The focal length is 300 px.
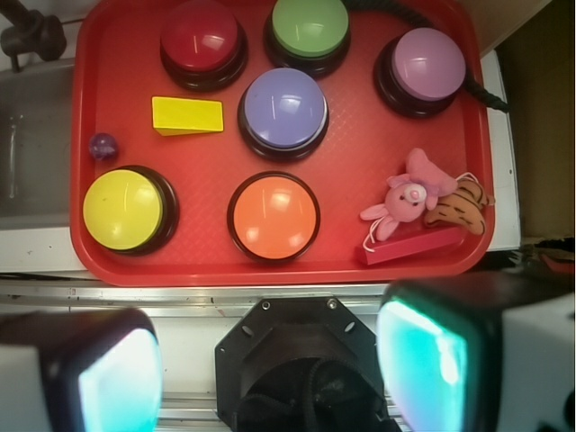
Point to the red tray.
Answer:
(271, 265)

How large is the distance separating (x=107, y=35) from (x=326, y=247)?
1.027ft

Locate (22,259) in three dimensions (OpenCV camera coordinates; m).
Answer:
(-0.256, 0.040, 0.284)

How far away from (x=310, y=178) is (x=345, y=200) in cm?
3.9

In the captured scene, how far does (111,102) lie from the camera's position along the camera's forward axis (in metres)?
0.288

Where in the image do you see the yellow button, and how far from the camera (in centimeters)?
(122,210), 24.0 centimeters

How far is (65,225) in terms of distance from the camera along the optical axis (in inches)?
11.24

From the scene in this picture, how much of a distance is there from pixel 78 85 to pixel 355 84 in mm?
274

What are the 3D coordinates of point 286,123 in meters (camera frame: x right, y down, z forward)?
(0.011, -0.084, 0.257)

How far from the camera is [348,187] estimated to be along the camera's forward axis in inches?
11.27

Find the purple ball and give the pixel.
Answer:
[103, 147]

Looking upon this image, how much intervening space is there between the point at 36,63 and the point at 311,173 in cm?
31.9

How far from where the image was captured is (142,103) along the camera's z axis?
28.8 cm

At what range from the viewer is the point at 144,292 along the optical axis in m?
0.273

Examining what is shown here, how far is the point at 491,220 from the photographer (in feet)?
0.880

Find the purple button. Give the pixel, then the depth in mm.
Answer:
(285, 108), 257 mm

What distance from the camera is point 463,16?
278 millimetres

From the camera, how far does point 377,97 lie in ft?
0.960
